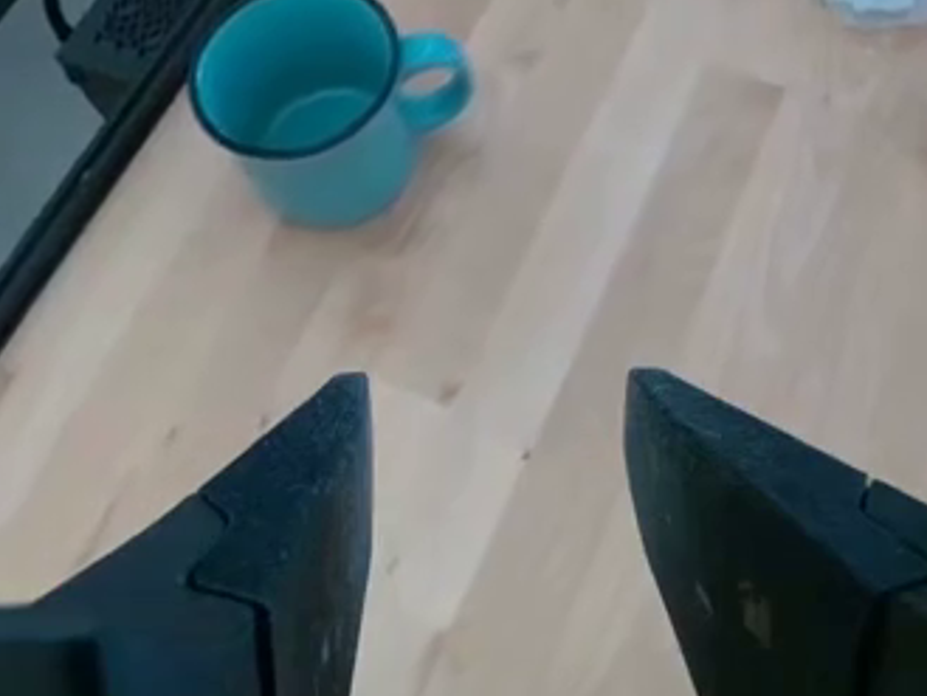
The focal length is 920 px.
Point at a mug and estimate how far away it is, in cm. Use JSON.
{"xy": [308, 105], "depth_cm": 53.6}
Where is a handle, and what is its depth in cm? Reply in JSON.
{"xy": [429, 49], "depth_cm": 48.3}
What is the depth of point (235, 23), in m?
0.49
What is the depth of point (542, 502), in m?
0.45
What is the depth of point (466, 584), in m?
0.44
